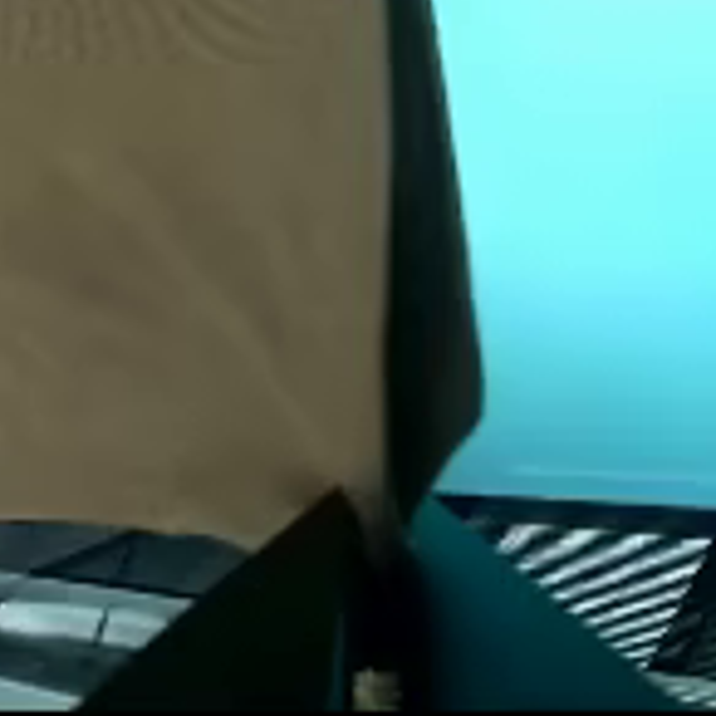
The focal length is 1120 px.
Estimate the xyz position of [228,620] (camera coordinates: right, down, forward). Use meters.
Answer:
(-0.013, 0.027, 0.116)

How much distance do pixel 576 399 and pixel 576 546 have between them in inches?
1.30

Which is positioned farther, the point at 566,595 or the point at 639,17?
the point at 566,595

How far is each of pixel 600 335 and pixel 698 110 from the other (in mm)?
41

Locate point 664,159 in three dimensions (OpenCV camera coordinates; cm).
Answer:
(4.2, -2.7, 15.5)

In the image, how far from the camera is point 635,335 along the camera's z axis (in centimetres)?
17.3

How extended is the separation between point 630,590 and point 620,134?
88 mm

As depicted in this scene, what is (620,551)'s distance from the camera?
0.655 feet

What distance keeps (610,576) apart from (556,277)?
0.062 m

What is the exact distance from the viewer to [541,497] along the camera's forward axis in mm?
202

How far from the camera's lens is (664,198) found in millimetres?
158

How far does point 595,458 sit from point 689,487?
0.052ft

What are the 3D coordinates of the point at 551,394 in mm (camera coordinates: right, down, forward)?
(32, 6, 188)

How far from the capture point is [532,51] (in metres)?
0.155

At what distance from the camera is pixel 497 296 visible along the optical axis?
0.182 meters

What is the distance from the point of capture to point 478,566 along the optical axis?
13.3 cm

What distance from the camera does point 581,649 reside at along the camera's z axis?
111 mm

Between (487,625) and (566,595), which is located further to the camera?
(566,595)

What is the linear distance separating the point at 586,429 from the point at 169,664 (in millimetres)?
101

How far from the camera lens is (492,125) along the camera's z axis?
0.541ft
